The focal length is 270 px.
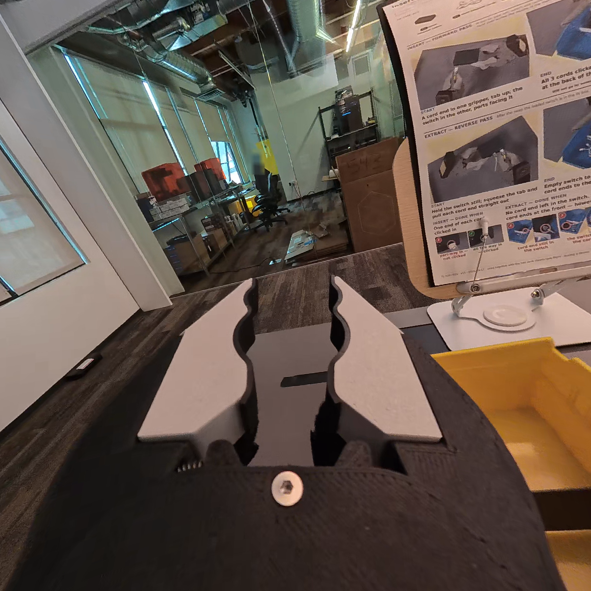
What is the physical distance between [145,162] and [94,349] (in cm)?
294.6

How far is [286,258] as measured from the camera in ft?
10.237

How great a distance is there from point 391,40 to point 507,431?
0.535 meters

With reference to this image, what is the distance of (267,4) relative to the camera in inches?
140.69

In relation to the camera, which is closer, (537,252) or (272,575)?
(272,575)

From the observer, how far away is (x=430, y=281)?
388 millimetres

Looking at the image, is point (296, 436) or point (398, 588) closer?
point (398, 588)

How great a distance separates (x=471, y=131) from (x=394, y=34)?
17.8 centimetres

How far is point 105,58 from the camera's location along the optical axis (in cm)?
359.3

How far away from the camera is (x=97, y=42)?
11.105 ft

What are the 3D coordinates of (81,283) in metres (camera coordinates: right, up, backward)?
(-2.087, 0.108, -2.595)

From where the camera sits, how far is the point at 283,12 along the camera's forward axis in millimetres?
4211

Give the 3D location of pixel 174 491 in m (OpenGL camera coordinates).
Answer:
(-0.023, -0.037, -0.049)

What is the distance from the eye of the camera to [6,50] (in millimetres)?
2125

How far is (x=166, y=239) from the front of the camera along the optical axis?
3654 millimetres

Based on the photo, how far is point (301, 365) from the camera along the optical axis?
52.8cm

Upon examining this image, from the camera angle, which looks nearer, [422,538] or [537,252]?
[422,538]

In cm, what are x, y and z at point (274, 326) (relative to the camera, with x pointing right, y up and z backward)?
(-16.2, -25.0, -206.2)

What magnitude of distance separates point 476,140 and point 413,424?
41.7 centimetres

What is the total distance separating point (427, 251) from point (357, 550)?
0.395 m

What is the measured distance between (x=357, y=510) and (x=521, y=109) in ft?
1.552
